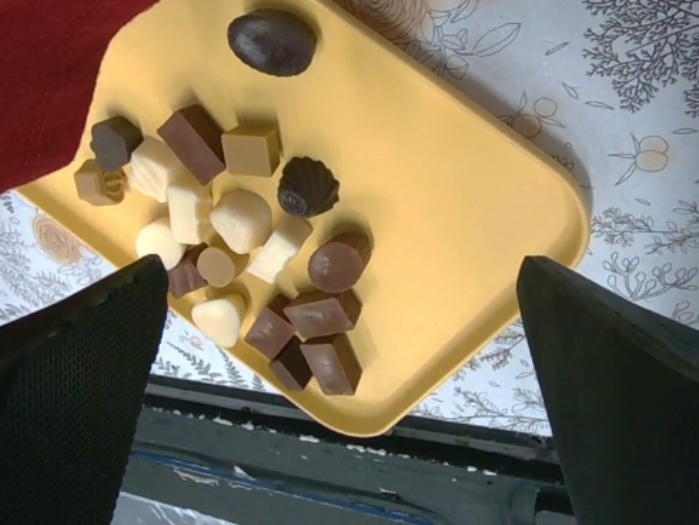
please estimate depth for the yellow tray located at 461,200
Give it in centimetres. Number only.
26.8

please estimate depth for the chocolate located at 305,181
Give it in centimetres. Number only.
28.5

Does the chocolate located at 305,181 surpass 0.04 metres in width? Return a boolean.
false

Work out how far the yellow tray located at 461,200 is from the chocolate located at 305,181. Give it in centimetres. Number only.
7.1

